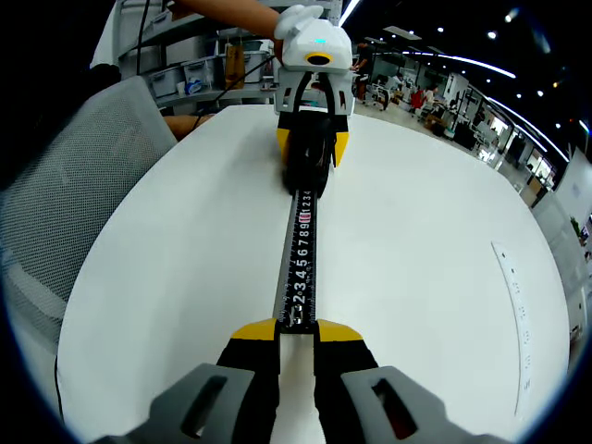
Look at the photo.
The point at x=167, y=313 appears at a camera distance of twelve centimetres.
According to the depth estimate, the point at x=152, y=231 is seventeen centimetres from the camera.
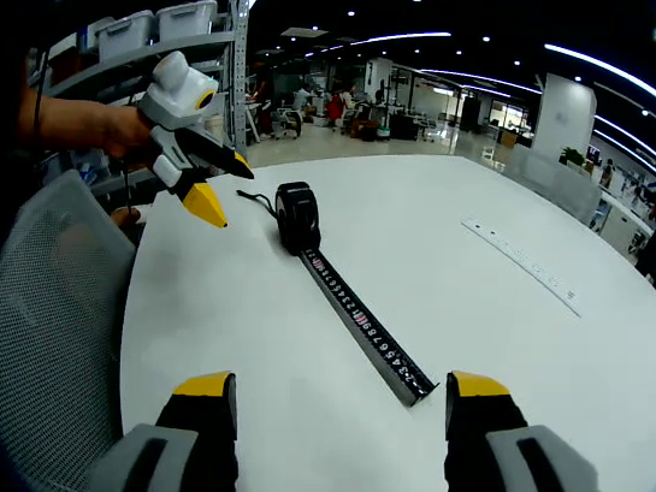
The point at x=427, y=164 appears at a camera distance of eighty-two centimetres.
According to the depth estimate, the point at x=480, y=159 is four hundred three centimetres from the camera.
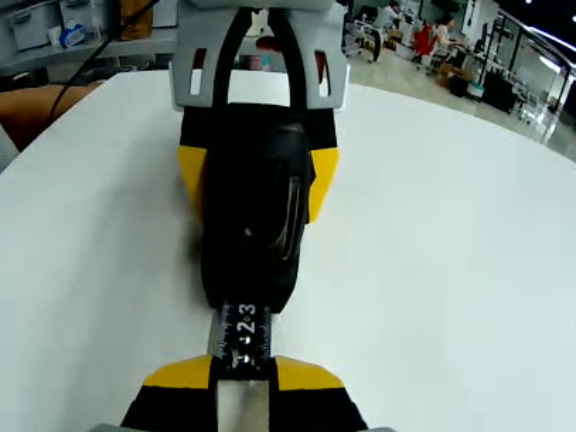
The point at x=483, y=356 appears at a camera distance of fifteen centimetres.
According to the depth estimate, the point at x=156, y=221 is nineteen centimetres from the camera.
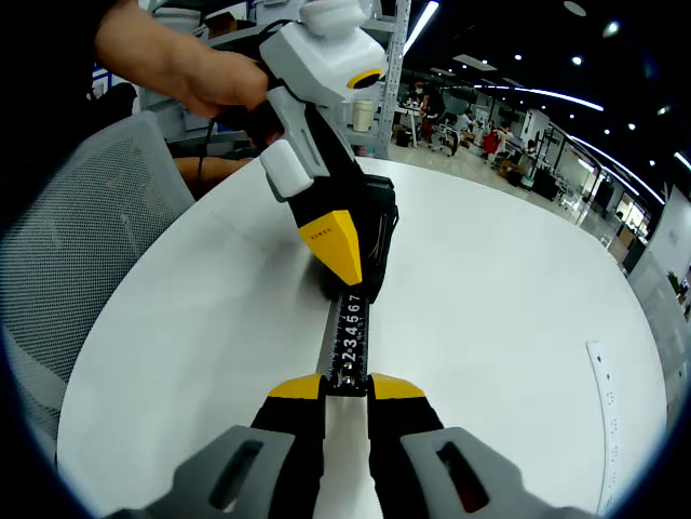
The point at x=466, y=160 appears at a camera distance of three hundred sixty-six centimetres.
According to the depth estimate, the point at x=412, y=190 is thirty-seven centimetres from the camera.
